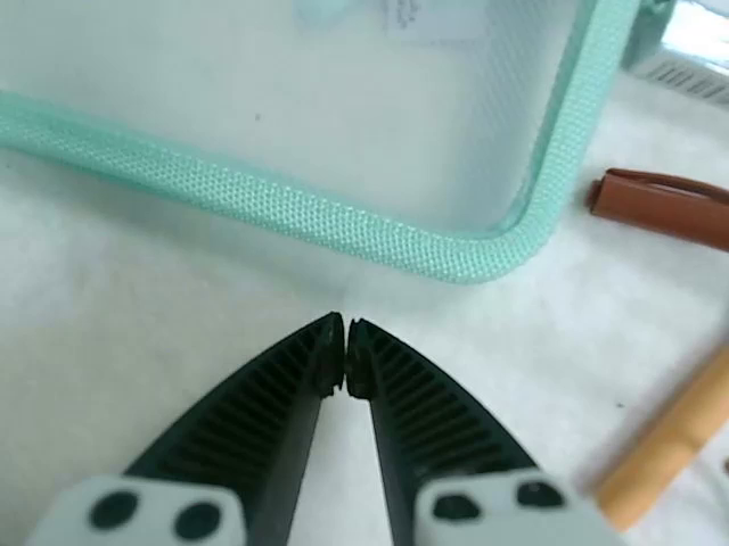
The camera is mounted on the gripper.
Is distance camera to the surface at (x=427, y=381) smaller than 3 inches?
No
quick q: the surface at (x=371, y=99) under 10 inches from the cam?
Yes
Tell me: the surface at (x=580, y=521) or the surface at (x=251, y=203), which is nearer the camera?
The surface at (x=580, y=521)
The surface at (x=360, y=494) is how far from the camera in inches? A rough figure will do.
6 inches
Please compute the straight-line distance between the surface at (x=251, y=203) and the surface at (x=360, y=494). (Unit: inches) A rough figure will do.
3 inches
